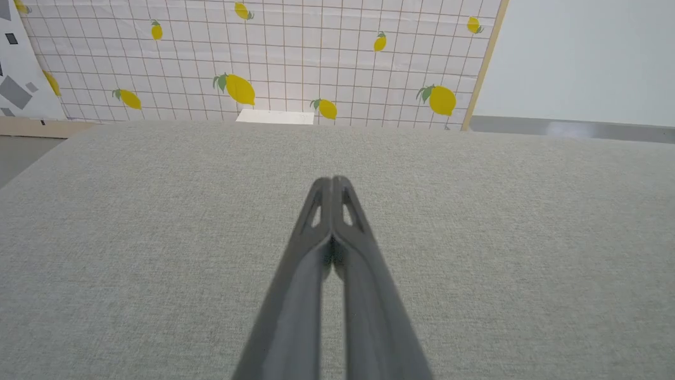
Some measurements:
From where the picture was taken, the point at (313,132) is about 40.5 cm away.
From where the picture was taken, the point at (336,80) is about 87.5 cm away.
From where the picture was taken, the point at (159,192) is about 29.3 cm away.
From where the picture was taken, the point at (72,189) is about 29.2 cm away.
From where the picture was taken, the point at (437,216) is about 28.5 cm away.
From where the picture was taken, the point at (21,319) is about 18.9 cm away.
